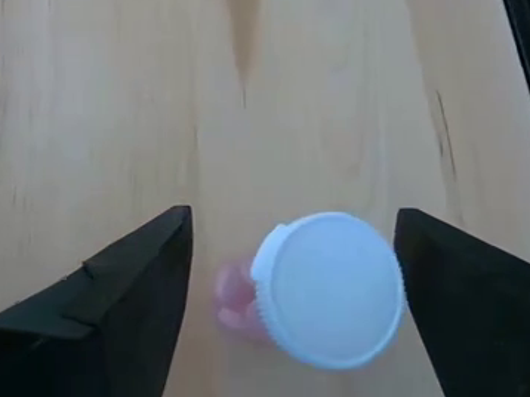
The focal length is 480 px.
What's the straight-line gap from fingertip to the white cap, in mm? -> 29 millimeters.
